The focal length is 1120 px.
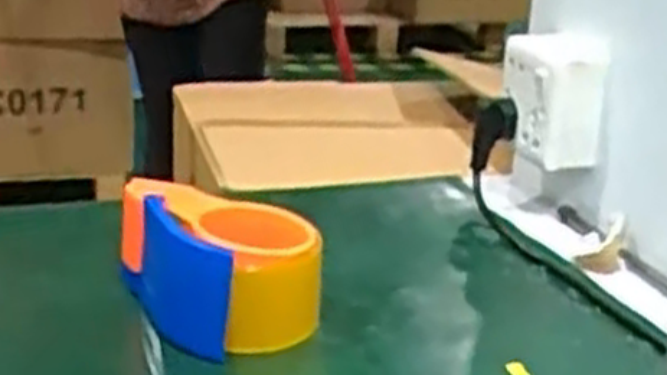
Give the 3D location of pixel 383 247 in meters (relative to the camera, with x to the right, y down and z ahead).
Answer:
(0.038, 0.046, 0.871)

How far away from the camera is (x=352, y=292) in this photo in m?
0.78

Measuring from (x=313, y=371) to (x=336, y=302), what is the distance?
0.08m

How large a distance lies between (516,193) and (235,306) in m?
0.40

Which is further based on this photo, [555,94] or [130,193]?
[555,94]

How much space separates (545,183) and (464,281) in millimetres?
198

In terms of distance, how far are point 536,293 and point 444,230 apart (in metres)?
0.12

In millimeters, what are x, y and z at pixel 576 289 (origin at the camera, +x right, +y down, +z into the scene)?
(167, 71, 799)

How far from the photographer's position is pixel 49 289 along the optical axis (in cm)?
77.7

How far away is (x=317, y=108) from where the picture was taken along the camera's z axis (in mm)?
1243

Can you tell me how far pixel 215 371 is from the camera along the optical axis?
0.68 meters

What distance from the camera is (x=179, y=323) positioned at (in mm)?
719

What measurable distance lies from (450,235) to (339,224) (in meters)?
0.09

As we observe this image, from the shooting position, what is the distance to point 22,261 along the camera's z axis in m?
0.81

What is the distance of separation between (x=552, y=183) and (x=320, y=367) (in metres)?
0.34

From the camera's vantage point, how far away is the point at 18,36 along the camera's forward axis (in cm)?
257.2

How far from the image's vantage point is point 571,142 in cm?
89.2

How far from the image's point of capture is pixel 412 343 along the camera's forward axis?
734 mm

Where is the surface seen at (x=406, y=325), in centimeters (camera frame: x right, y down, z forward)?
(4.8, 9.2, 75.4)
